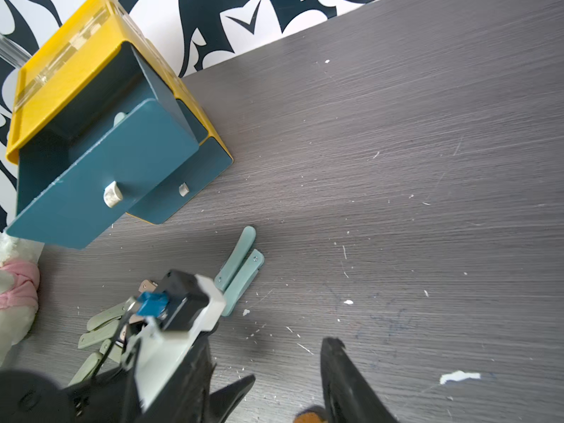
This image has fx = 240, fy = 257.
From where this photo was taken, how far away is the spot at (327, 303)?
[1] 750 mm [2] 183 mm [3] 469 mm [4] 293 mm
[4] 293 mm
Which of the spot at (193, 400) and the spot at (259, 122) is the camera farther from?
[1] the spot at (259, 122) [2] the spot at (193, 400)
[1] the spot at (259, 122)
For this image, determine the depth of the spot at (494, 151).
[1] 614 mm [2] 288 mm
[2] 288 mm
What depth does the camera see the spot at (267, 118) at?
[1] 1381 mm [2] 444 mm [3] 783 mm
[2] 444 mm
Give the depth of the spot at (11, 199) relative to the camera.
[1] 1054 mm [2] 565 mm
[2] 565 mm
Say whether the spot at (311, 56) is located less than 280 mm from the camera that shot this.
[1] No [2] Yes
[1] No
